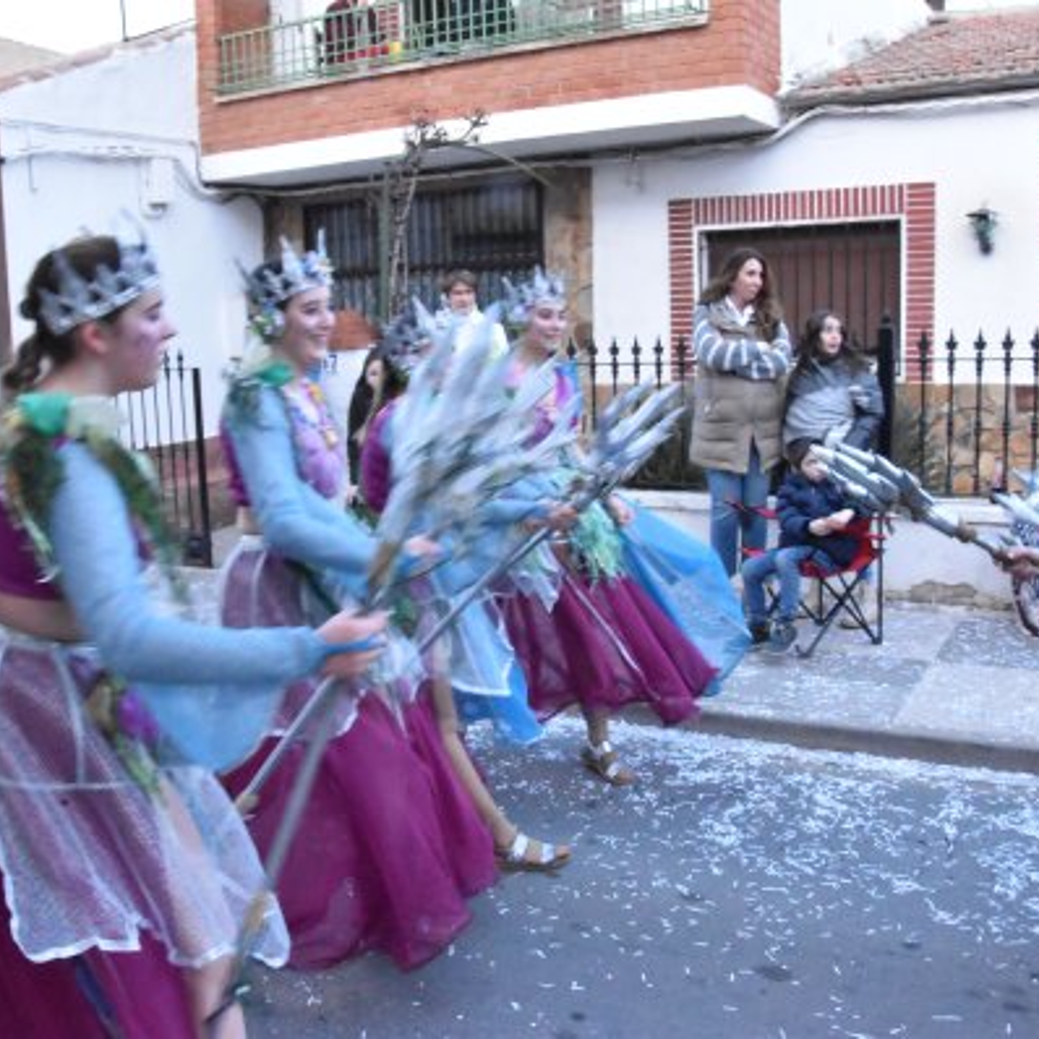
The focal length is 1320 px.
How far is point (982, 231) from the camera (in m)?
9.62
